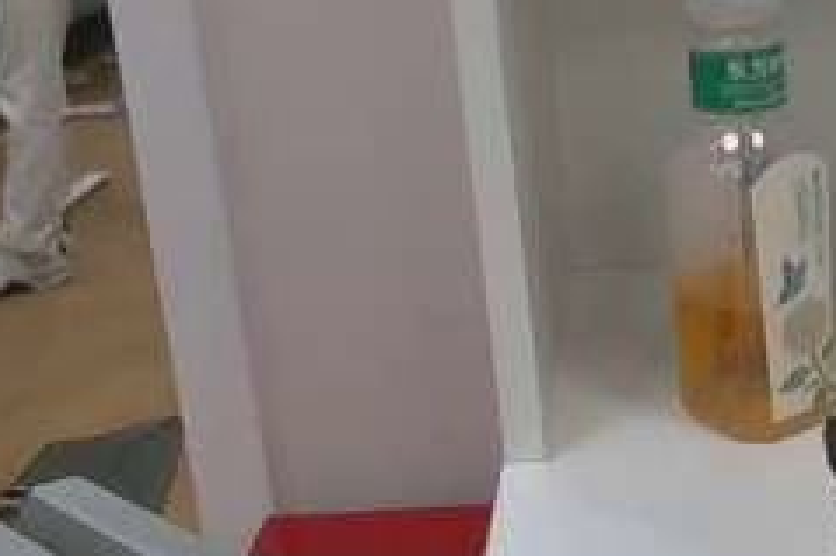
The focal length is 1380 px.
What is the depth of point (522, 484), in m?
0.59
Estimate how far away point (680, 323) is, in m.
0.62
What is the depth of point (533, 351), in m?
0.59
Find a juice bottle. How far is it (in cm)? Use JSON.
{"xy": [753, 215], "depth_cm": 57.4}
